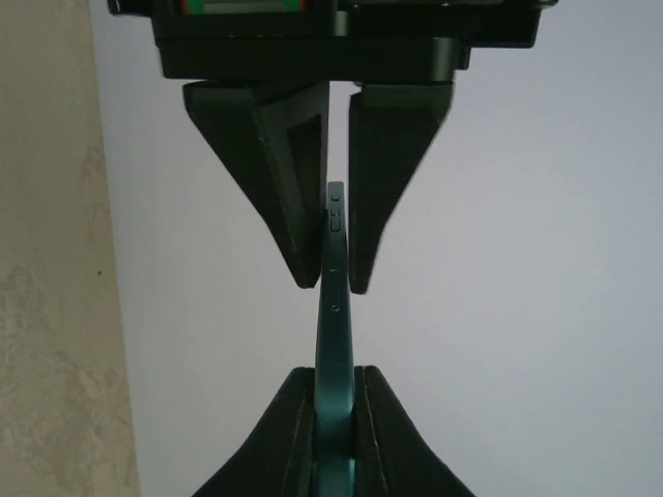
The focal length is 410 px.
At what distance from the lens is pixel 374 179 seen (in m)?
0.104

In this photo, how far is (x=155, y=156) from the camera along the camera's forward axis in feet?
1.856

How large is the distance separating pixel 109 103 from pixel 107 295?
269mm

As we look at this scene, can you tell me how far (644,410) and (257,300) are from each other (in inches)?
22.35

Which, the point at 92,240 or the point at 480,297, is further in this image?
the point at 480,297

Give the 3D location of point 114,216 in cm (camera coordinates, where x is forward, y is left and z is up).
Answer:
(56.6, 30.5, 4.1)

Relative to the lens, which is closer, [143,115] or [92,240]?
[92,240]

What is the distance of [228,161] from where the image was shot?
0.357 ft

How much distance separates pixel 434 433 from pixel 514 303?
0.213 m

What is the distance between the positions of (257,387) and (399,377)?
7.81 inches

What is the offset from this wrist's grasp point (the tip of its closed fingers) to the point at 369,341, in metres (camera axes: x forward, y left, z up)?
(0.468, -0.051, -0.098)

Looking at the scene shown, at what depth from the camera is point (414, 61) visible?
81mm

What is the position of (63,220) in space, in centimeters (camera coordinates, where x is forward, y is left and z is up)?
(46.3, 30.9, 3.0)

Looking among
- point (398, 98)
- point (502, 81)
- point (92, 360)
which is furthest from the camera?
point (502, 81)

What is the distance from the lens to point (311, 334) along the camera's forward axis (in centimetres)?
56.4

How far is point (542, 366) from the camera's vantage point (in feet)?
1.860

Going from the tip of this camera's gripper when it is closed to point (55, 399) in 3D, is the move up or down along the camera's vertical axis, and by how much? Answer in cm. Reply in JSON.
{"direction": "down", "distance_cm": 12.7}

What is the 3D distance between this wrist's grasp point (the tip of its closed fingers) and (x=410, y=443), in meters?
0.039

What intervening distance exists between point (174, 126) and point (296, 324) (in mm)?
325

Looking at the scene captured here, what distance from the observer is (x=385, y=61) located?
0.083 metres

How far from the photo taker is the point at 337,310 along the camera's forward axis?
103 millimetres

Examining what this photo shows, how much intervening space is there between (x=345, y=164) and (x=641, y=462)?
0.593 metres

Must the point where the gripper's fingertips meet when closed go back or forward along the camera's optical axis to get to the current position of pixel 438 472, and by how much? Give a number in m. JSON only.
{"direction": "back", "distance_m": 0.044}

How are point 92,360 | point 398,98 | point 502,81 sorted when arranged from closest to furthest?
1. point 398,98
2. point 92,360
3. point 502,81

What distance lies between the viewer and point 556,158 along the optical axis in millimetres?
563

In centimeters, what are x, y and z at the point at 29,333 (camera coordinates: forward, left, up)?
(39.6, 29.8, -8.6)
